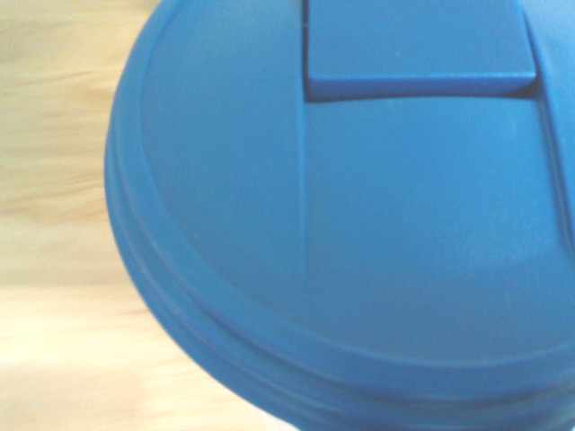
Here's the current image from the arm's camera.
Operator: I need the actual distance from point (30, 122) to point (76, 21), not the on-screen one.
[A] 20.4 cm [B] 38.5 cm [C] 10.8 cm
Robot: C
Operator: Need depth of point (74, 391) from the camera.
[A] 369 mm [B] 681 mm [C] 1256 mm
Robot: A
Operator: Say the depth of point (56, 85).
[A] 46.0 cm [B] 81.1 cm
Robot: A
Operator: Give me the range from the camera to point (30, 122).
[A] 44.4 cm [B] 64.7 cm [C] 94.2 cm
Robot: A
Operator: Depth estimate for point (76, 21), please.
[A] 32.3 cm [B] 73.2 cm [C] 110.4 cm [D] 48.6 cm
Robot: D
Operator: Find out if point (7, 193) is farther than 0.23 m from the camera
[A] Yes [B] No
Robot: A
